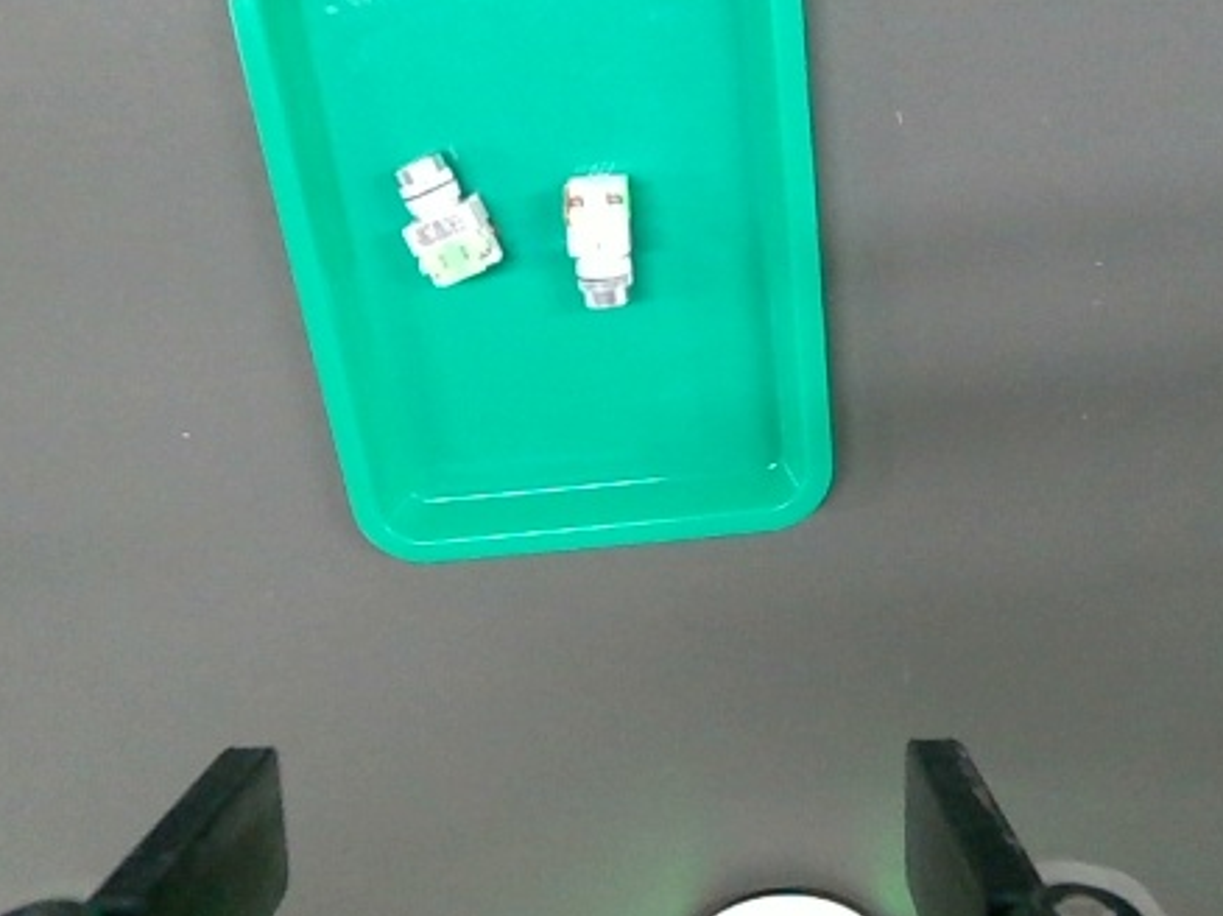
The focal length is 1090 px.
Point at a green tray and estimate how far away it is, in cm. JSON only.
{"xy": [543, 34], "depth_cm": 52.8}
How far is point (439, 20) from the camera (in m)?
0.527
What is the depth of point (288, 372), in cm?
59.7
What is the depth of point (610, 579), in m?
0.640
